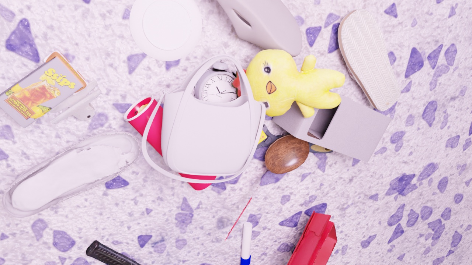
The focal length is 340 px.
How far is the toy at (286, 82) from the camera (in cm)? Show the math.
Edges: (247, 78), (345, 78)
Physical span ≈ 18.9 cm
Span in the image = 345 - 247 = 98 px
Distance = focal length · physical span / span in the image = 340 · 18.9 / 98 = 65.6 cm
